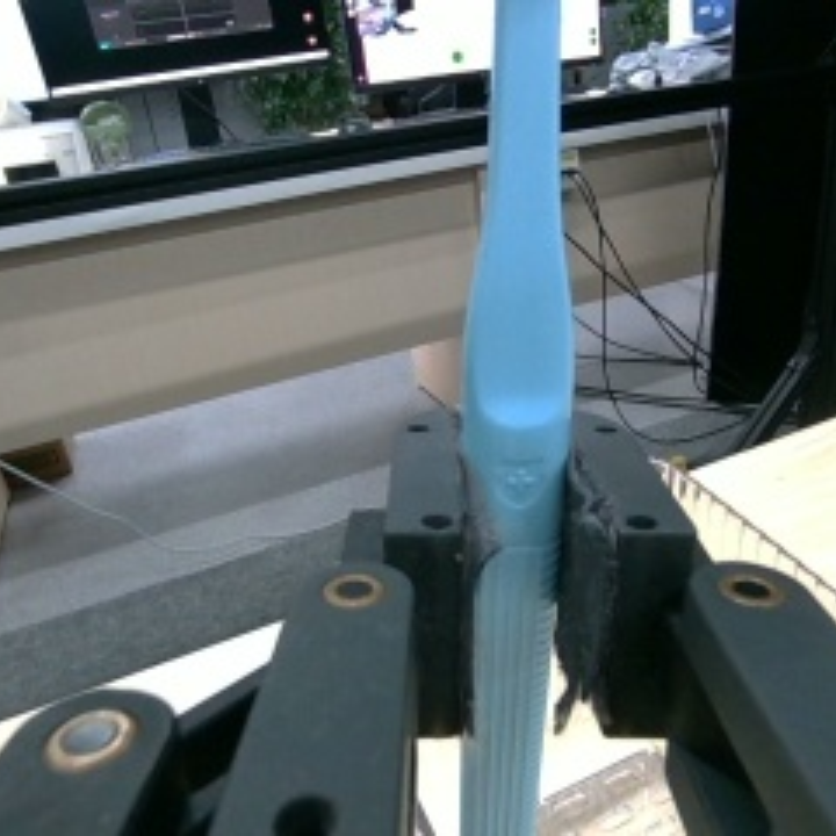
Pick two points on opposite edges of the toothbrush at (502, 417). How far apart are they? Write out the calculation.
Actual size ≈ 1.3 cm
Endpoints: (461, 417), (573, 417)
Size in pixels = 573 − 461 = 112 px
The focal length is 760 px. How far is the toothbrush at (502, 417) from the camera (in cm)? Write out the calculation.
Depth = focal length × actual size / size in pixels = 760 × 1.3 / 112 = 8.8 cm
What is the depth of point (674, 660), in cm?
7.7
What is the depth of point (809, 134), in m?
1.270
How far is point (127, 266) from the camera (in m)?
1.356
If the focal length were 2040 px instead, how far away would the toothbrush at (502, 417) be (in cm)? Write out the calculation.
Depth = focal length × actual size / size in pixels = 2040 × 1.3 / 112 = 23.7 cm
